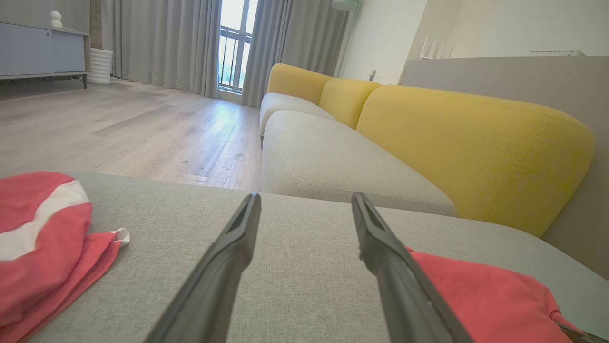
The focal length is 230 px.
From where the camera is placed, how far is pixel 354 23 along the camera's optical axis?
2.919 m

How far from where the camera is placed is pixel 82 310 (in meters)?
0.154

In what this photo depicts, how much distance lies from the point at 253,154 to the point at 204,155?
0.336 m

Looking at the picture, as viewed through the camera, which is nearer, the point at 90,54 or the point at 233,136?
the point at 233,136

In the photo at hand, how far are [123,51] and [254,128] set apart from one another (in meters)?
2.176

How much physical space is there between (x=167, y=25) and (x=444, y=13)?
122.09 inches

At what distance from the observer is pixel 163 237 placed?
0.237m

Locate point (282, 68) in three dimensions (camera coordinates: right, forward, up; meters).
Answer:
(-0.245, 2.555, 1.256)

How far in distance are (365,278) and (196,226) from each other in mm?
196

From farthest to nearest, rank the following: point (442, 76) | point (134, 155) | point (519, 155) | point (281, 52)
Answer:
point (281, 52) > point (442, 76) > point (134, 155) > point (519, 155)

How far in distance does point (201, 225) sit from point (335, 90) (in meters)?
2.176

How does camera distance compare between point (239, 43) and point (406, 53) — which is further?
point (239, 43)

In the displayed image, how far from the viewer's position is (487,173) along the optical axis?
0.681 meters

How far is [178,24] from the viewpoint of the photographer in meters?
2.883

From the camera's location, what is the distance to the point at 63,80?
216.1 centimetres

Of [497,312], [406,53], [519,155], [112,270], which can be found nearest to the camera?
[112,270]

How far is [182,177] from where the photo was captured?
3.602 ft

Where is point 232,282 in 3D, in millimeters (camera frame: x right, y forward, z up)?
(-21, 69, -30)

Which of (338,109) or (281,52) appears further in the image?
(281,52)

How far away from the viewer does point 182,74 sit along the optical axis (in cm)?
311.0

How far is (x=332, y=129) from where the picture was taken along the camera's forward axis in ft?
3.731

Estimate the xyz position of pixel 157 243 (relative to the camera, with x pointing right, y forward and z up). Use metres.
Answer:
(-0.145, 0.226, -0.061)

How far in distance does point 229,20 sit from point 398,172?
136.41 inches
